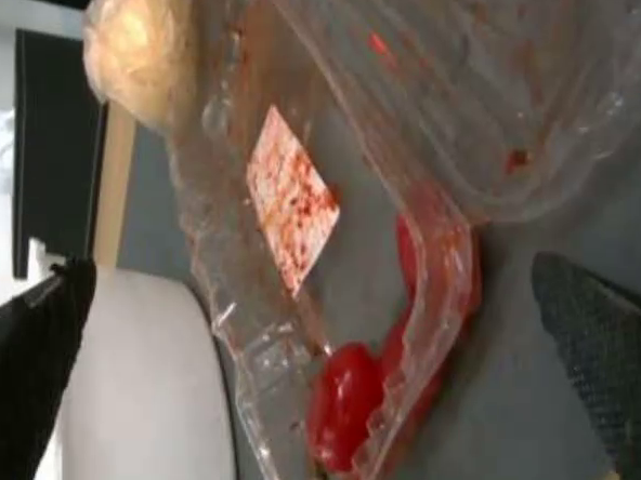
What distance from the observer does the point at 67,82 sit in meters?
0.583

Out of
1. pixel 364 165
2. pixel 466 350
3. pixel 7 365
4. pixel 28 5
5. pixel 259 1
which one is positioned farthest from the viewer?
pixel 28 5

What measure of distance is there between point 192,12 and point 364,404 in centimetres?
22.1

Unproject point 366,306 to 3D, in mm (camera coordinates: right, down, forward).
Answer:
(16, 18, 194)

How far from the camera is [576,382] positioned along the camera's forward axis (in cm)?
11.1

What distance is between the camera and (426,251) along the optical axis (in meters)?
0.151

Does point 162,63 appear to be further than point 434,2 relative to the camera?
Yes

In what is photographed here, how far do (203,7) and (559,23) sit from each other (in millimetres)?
233

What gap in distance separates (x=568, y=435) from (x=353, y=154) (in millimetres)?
103

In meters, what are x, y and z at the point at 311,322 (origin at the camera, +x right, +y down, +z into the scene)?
(-0.004, 0.026, 0.222)

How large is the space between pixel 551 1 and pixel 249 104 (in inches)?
6.50

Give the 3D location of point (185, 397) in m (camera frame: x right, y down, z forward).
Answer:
(-0.068, 0.059, 0.257)

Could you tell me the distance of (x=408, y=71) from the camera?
17.4cm

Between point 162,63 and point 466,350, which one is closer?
point 466,350

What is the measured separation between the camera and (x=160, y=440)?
0.237m

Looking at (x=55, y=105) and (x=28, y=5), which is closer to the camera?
(x=55, y=105)

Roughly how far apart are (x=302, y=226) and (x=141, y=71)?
140 millimetres

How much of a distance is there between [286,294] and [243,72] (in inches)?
3.86

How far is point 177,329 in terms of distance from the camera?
11.04 inches

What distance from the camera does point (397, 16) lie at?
180 mm

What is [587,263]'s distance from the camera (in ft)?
0.422

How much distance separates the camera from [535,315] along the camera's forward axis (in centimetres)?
13.9

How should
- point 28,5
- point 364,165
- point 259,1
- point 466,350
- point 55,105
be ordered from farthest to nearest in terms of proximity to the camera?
1. point 28,5
2. point 55,105
3. point 259,1
4. point 364,165
5. point 466,350
